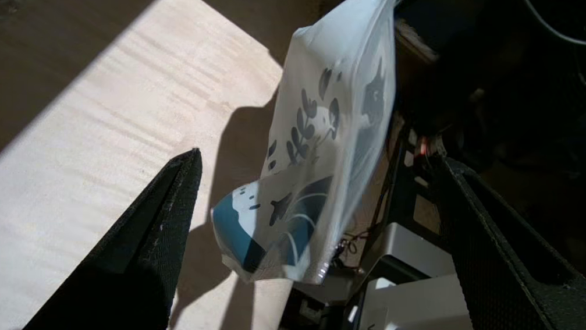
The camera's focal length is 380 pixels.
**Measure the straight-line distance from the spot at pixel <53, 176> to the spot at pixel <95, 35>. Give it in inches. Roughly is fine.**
About 4 inches

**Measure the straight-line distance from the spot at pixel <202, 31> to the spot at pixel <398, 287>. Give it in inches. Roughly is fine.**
About 14 inches

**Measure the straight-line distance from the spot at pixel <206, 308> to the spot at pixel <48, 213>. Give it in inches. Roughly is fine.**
About 4 inches

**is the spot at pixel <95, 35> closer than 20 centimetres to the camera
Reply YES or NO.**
NO

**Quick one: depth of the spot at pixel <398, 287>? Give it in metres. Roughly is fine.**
About 0.46 metres

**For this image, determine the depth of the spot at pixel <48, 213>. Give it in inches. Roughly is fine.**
About 9 inches

